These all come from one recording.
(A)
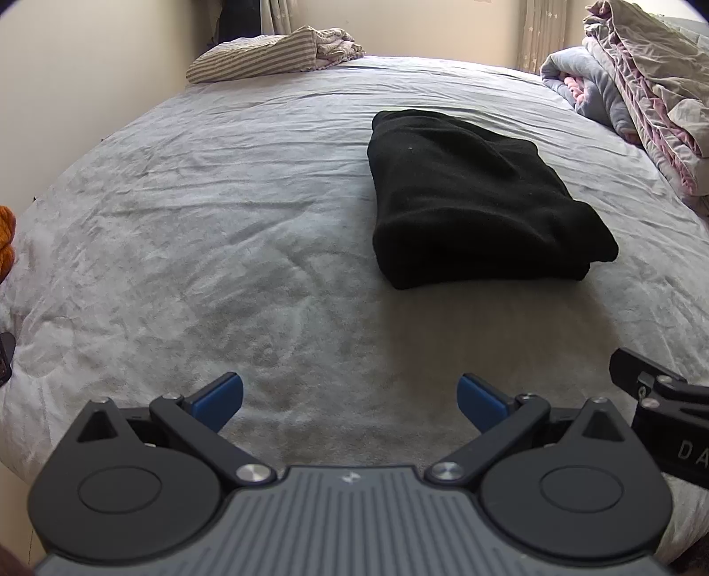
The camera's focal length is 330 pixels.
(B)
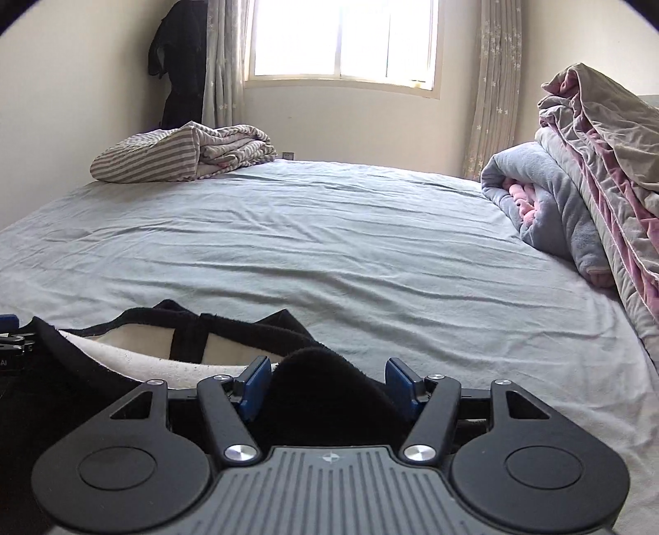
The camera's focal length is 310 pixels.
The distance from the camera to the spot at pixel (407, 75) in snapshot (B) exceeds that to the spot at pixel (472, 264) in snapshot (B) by 1323 mm.
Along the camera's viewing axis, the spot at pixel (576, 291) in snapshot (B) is 383 mm out.
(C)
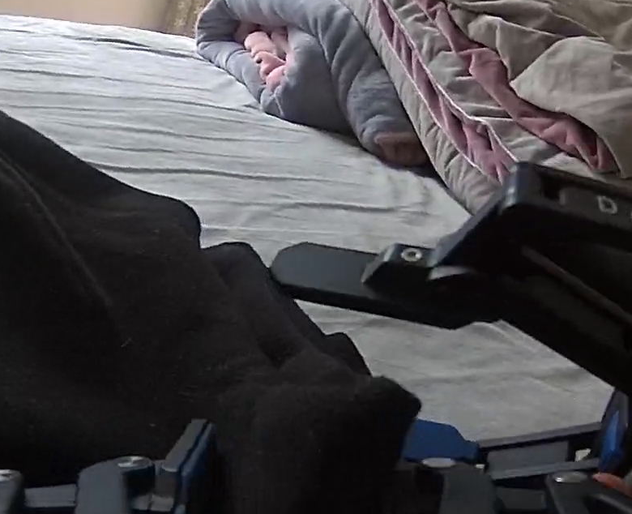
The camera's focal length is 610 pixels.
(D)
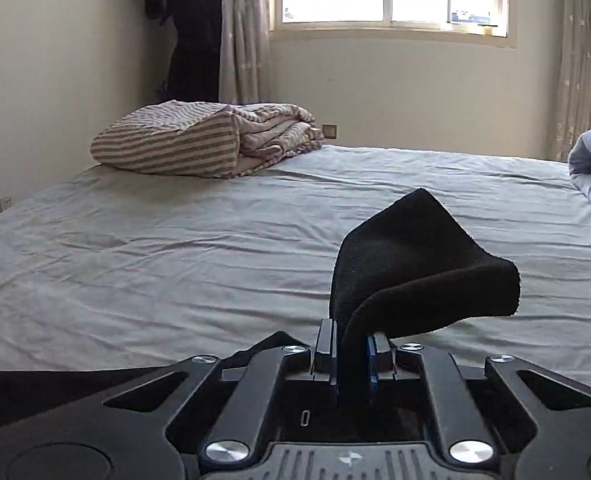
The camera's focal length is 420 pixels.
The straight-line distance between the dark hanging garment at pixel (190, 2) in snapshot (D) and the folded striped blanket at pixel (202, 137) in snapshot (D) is 1393 mm.
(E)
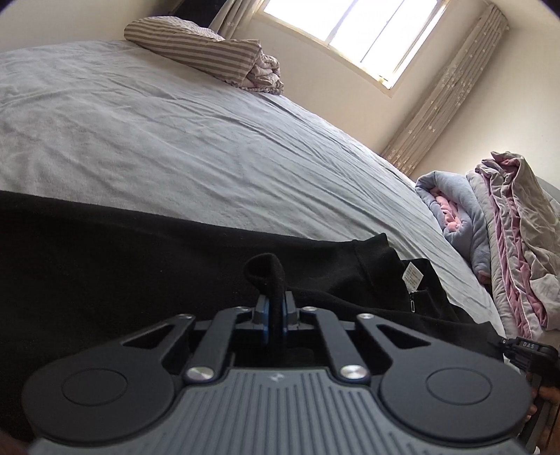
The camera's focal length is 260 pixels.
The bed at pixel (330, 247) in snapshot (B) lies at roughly 441 mm from the camera.
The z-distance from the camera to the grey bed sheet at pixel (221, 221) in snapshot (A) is 342 mm.
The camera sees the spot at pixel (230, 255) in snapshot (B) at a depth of 402 mm.
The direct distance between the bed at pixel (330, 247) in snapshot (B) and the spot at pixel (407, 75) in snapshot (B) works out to 2063 mm.
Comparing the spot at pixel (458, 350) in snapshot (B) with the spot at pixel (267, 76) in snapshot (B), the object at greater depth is the spot at pixel (267, 76) in snapshot (B).
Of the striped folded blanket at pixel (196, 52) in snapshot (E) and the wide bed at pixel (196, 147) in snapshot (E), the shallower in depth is the wide bed.
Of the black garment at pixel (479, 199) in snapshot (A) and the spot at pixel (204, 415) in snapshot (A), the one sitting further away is the black garment at pixel (479, 199) in snapshot (A).
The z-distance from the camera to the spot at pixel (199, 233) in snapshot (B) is 471 mm.
